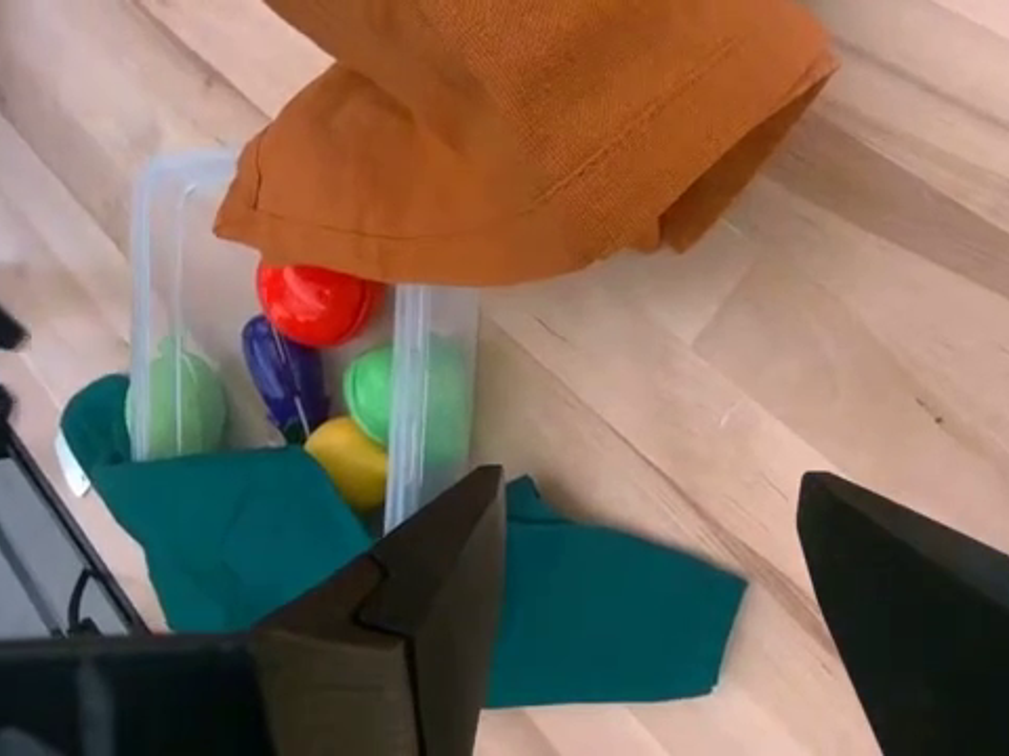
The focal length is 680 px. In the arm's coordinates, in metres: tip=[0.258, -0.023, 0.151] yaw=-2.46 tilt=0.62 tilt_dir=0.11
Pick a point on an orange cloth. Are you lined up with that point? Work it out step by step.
Orange cloth: pixel (524, 135)
Spot straight below the gripper: (841, 425)
Offset right in the picture ≈ -0.014 m
Offset up in the picture ≈ 0.056 m
Picture right, in the arm's axes = (cos(yaw), sin(yaw)) = (cos(-2.46), sin(-2.46)) = (-0.777, -0.630)
Picture up, in the arm's axes = (-sin(yaw), cos(yaw)) = (0.630, -0.777)
Move = offset right × picture right + offset up × picture up = -0.014 × (-0.777, -0.630) + 0.056 × (0.630, -0.777) = (0.046, -0.035) m
Goal = tip + move = (0.258, -0.023) + (0.046, -0.035) = (0.304, -0.058) m
Distance to move = √(0.046² + (-0.035)²) = 0.058 m
Lined up (within 0.02 m)? 0.058 ≥ 0.02, so no
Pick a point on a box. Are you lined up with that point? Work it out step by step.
Box: pixel (196, 301)
Spot straight below the gripper: (841, 425)
Offset right in the picture ≈ -0.296 m
Offset up in the picture ≈ 0.051 m
Picture right, in the arm's axes = (cos(yaw), sin(yaw)) = (cos(-2.46), sin(-2.46)) = (-0.777, -0.630)
Picture up, in the arm's axes = (-sin(yaw), cos(yaw)) = (0.630, -0.777)
Move = offset right × picture right + offset up × picture up = -0.296 × (-0.777, -0.630) + 0.051 × (0.630, -0.777) = (0.262, 0.147) m
Goal = tip + move = (0.258, -0.023) + (0.262, 0.147) = (0.520, 0.124) m
Distance to move = √(0.262² + 0.147²) = 0.300 m
Lined up (within 0.02 m)? 0.300 ≥ 0.02, so no
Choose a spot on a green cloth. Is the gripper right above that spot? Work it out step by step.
Green cloth: pixel (238, 517)
Spot straight below the gripper: (841, 425)
Offset right in the picture ≈ -0.223 m
Offset up in the picture ≈ -0.045 m
Picture right, in the arm's axes = (cos(yaw), sin(yaw)) = (cos(-2.46), sin(-2.46)) = (-0.777, -0.630)
Picture up, in the arm's axes = (-sin(yaw), cos(yaw)) = (0.630, -0.777)
Move = offset right × picture right + offset up × picture up = -0.223 × (-0.777, -0.630) + (-0.045) × (0.630, -0.777) = (0.145, 0.175) m
Goal = tip + move = (0.258, -0.023) + (0.145, 0.175) = (0.403, 0.152) m
Distance to move = √(0.145² + 0.175²) = 0.227 m
Lined up (within 0.02 m)? 0.227 ≥ 0.02, so no
